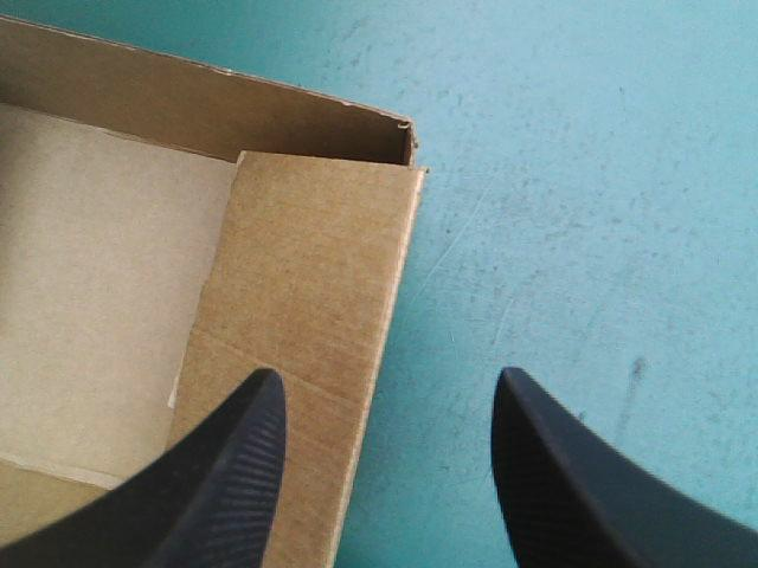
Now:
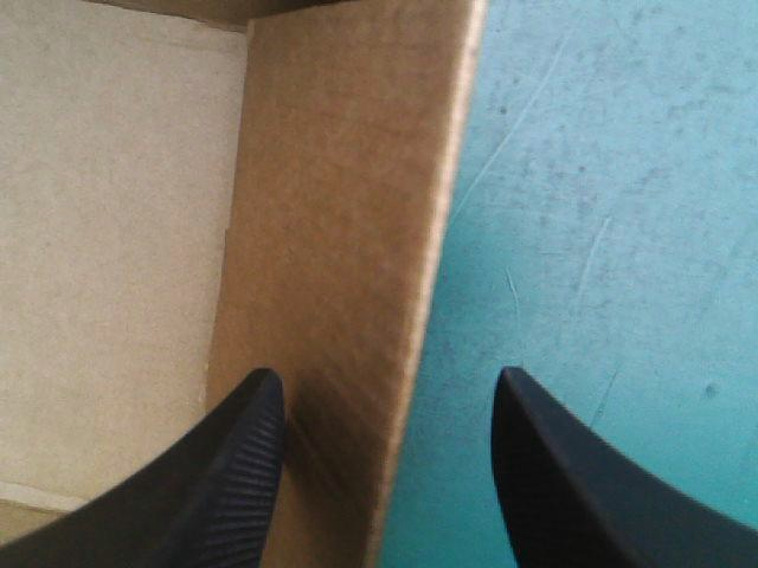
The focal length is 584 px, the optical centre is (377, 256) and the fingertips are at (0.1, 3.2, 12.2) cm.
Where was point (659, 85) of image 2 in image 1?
[539, 221]
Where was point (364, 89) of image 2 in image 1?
[355, 202]
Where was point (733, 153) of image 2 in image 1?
[585, 263]
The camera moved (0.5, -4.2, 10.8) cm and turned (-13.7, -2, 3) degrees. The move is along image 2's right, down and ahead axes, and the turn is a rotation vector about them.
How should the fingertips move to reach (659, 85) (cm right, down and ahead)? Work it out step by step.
Match in image 1: (539, 221)
Lens distortion: small
With the camera's turn undone = (539, 221) rotated by (13.7, 2, -3) degrees = (563, 65)
Parallax in x = 563 - 659 = -96 px
Pixels from centre = 563 - 377 = 186 px
Depth = (focal length * move right - pixels from centre * move ahead) / parallax = (584 * 0.5 - 186 * 10.8) / (-96) = (292 - 2008.8) / (-96) = -1716.8 / (-96) = 17.9 cm
Right of the camera = (x - centre x) * depth / focal length = (659 - 377) * 17.9 / 584 = 8.6 cm
Down from the camera = (y - centre y) * depth / focal length = (85 - 256) * 17.9 / 584 = -5.2 cm
Offset = (right, down, depth) - fingertips = (8.6, -5.2, 17.9) - (0.1, 3.2, 12.2) = (8.5, -8.4, 5.7) cm
Would closing now pinch that exact spot? no
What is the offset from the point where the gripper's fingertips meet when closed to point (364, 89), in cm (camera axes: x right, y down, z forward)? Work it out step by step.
Match in image 1: (355, 202)
Lens distortion: too large to triangulate
Estimated depth ~ 10.9 cm
Right of the camera = (x - centre x) * depth / focal length = (364 - 377) * 10.9 / 584 = -0.2 cm
Down from the camera = (y - centre y) * depth / focal length = (89 - 256) * 10.9 / 584 = -3.1 cm
Offset = (right, down, depth) - fingertips = (-0.2, -3.1, 10.9) - (0.1, 3.2, 12.2) = (-0.3, -6.3, -1.3) cm
Would closing now pinch that exact spot? no
